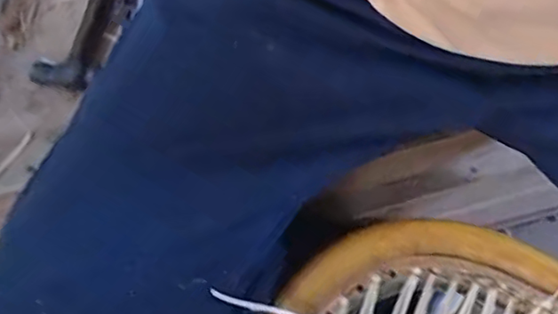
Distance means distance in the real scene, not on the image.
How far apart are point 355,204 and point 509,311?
173mm

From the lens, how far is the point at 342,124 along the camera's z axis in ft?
1.154

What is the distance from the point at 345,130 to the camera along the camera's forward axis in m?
0.354

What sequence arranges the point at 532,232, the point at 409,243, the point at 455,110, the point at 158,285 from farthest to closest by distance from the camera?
the point at 532,232
the point at 409,243
the point at 455,110
the point at 158,285

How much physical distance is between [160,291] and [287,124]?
0.116 metres

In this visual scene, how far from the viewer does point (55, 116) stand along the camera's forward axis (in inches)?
17.19

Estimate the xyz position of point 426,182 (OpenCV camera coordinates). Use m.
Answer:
(0.136, 0.023, 0.558)

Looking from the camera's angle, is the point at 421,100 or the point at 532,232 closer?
the point at 421,100

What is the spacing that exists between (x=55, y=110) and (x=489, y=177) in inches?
15.54

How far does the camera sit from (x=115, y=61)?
14.31 inches

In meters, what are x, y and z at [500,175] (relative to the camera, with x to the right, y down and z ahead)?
(0.211, 0.017, 0.575)

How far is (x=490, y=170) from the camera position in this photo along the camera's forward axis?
1.872 feet

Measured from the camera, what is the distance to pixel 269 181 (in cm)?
34.8

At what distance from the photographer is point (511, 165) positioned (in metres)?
0.574

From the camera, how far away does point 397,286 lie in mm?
407

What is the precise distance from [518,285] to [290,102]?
0.194 m

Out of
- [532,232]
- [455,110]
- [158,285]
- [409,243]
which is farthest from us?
[532,232]

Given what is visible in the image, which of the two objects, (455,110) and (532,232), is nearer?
(455,110)

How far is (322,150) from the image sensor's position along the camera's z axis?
354mm

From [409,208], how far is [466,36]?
0.885 feet

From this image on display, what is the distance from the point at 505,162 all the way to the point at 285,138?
313 millimetres

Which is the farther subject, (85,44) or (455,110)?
(85,44)

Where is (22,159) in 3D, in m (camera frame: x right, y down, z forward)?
(-0.180, 0.002, 0.416)
